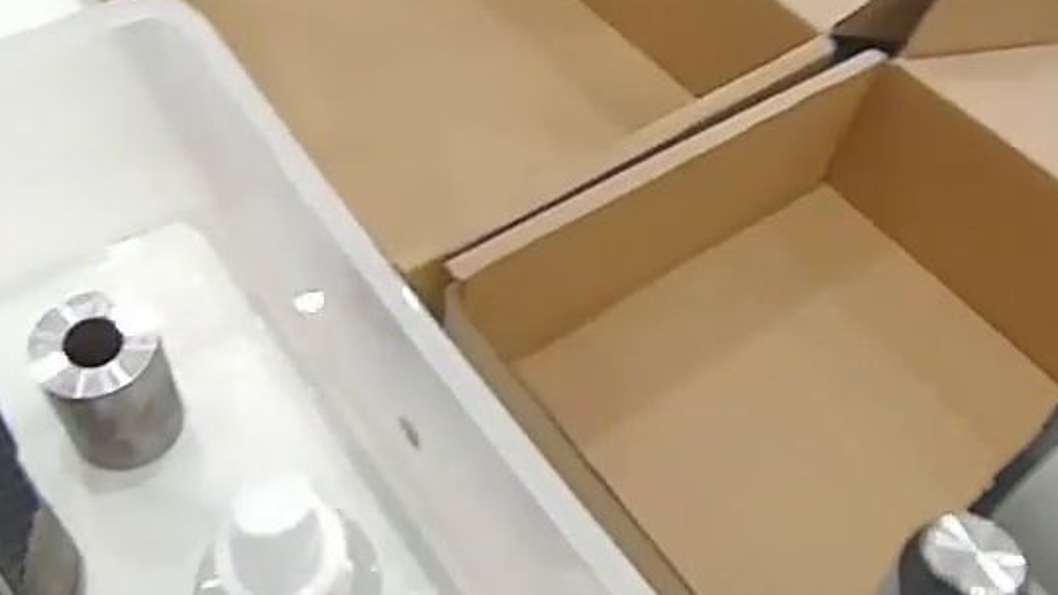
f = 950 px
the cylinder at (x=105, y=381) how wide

Something like 3 centimeters.

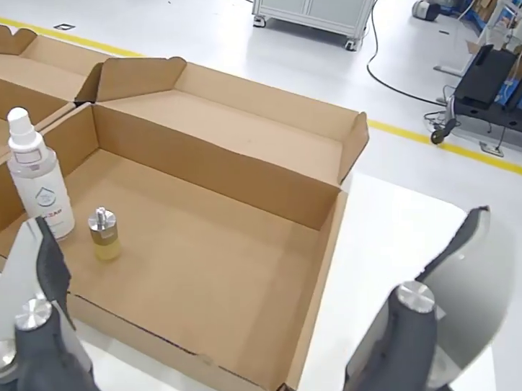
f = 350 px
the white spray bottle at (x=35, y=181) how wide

Something like 4 centimeters.

